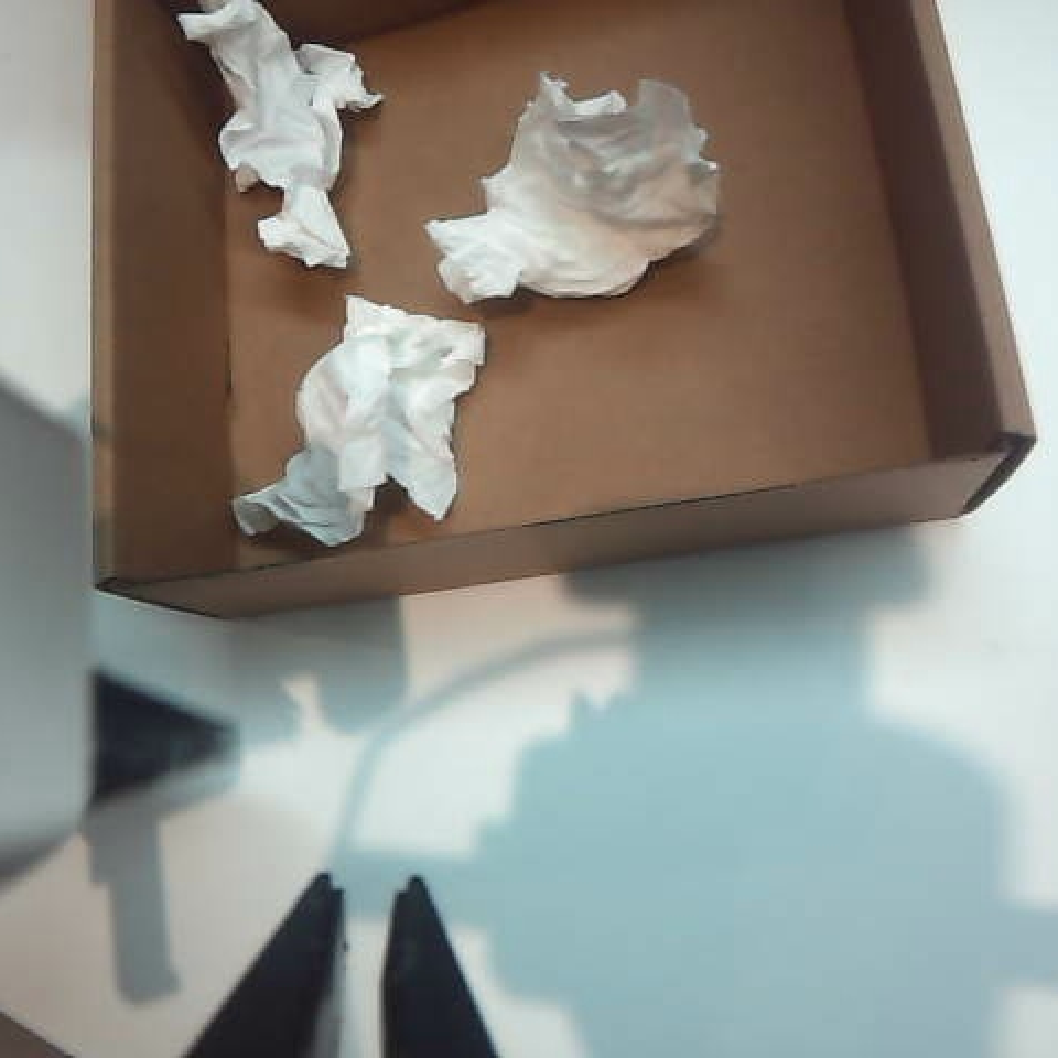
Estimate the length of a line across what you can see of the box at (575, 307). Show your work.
Actual span ≈ 20.4 cm
Edges: (95, 307), (1003, 307)
Apparent span = 1003 − 95 = 908 px
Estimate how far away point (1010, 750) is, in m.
0.230
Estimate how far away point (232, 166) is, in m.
0.297
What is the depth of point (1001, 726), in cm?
23.1
